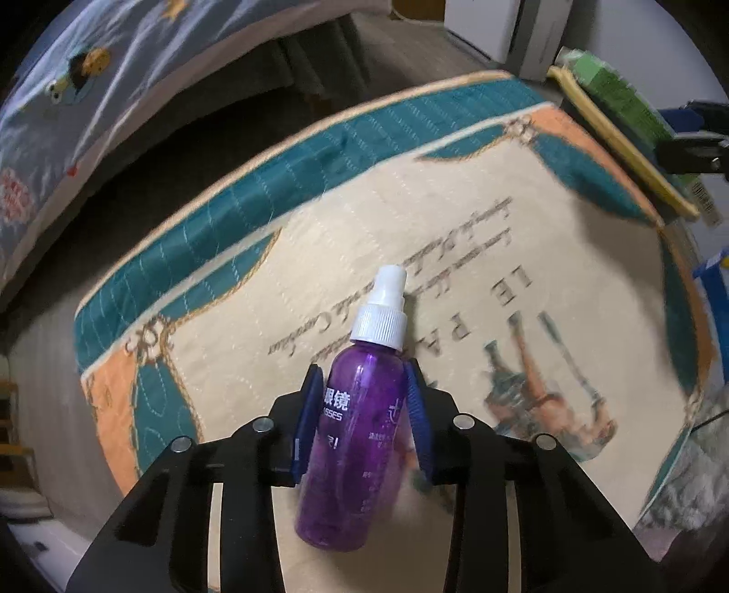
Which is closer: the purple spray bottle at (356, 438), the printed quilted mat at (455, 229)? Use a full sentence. When the purple spray bottle at (356, 438) and the printed quilted mat at (455, 229) are compared by distance to the camera, the closer is the purple spray bottle.
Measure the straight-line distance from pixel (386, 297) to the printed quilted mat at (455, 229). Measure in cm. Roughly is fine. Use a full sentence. The distance from pixel (386, 297) to the printed quilted mat at (455, 229) is 7cm.
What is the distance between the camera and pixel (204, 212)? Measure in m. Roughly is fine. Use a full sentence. From the viewpoint of this photo, pixel (204, 212) is 0.15m away.
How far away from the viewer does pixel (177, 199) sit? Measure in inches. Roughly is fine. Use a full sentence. Along the camera's viewing axis, pixel (177, 199) is 19in out.
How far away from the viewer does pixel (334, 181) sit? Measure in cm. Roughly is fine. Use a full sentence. Seen from the camera, pixel (334, 181) lies at a depth of 17cm.
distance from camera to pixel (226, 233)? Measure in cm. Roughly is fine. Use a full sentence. From where the picture was taken, pixel (226, 233) is about 15cm away.
